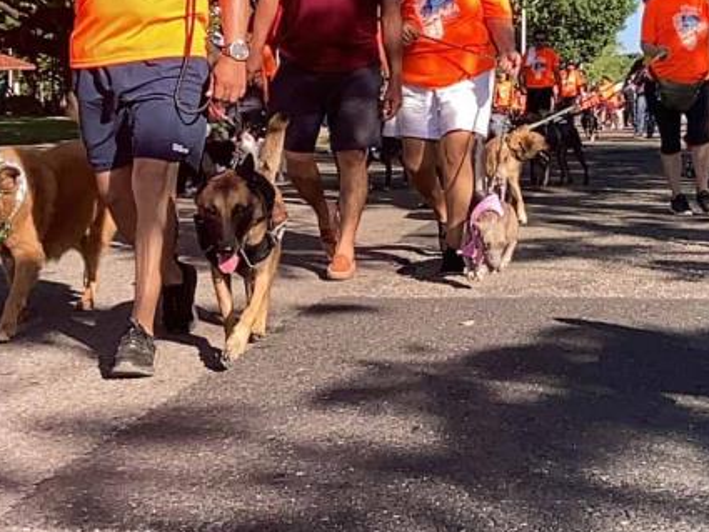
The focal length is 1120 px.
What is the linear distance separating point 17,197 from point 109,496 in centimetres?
239

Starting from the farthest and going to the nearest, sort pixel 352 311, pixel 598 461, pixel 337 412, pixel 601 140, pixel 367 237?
pixel 601 140 > pixel 367 237 > pixel 352 311 > pixel 337 412 > pixel 598 461

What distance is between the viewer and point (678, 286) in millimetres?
5694

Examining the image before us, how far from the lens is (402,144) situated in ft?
21.6

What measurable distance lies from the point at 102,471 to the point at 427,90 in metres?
3.61

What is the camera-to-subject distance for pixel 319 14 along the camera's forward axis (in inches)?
228

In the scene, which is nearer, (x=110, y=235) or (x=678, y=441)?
(x=678, y=441)

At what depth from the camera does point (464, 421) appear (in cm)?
353

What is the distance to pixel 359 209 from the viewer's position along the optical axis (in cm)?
624

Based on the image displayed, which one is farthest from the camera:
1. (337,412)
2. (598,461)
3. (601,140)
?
(601,140)

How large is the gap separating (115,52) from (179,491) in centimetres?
191

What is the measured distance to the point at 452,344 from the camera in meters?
4.59

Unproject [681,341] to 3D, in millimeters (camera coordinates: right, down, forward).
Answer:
(1331, 308, 4479)

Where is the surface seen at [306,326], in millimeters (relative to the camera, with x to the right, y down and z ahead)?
(-211, 267, 5063)

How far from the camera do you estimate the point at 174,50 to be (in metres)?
4.28

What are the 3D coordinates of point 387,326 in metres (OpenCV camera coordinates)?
(0.15, 0.27, 4.99)

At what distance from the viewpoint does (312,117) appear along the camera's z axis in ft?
19.6

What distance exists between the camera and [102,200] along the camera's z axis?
5014mm

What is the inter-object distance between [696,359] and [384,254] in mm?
3355

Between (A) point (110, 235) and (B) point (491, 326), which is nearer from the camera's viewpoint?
(B) point (491, 326)

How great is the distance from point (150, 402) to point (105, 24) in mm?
1430

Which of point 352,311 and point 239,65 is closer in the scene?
point 239,65

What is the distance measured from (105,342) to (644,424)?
2456mm
